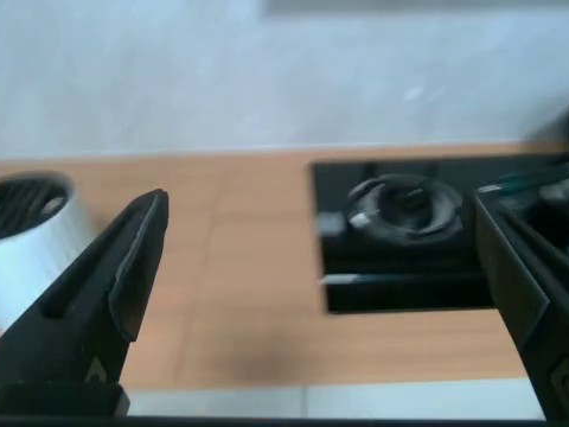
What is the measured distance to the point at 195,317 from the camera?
55.8 cm

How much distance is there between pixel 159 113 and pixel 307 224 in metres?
0.441

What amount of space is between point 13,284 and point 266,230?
0.384 m

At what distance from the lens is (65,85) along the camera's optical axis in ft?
2.743

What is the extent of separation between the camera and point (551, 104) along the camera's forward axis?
87.5 cm

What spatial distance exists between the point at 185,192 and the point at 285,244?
261 millimetres

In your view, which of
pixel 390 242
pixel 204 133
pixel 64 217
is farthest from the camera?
pixel 204 133

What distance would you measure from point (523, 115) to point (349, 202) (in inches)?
19.67

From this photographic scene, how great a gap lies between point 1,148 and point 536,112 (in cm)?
126.6

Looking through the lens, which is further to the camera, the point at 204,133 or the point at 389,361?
the point at 204,133

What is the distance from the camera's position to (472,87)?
33.38 inches

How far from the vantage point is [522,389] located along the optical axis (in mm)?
471

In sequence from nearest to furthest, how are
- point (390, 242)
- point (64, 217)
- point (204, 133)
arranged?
point (64, 217)
point (390, 242)
point (204, 133)

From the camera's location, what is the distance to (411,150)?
91.5 centimetres

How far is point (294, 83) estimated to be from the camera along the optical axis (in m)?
0.838

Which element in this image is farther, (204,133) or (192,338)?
(204,133)

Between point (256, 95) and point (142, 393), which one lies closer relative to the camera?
point (142, 393)

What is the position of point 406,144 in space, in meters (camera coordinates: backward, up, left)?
(-0.936, 0.168, -0.294)

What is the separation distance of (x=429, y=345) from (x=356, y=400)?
123 millimetres

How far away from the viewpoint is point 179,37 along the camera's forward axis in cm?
77.6

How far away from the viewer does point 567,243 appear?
0.629 m

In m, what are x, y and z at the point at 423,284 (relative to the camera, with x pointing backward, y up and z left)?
(-0.590, -0.107, -0.213)

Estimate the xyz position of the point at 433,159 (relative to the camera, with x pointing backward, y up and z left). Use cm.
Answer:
(-87.2, 12.2, -33.6)
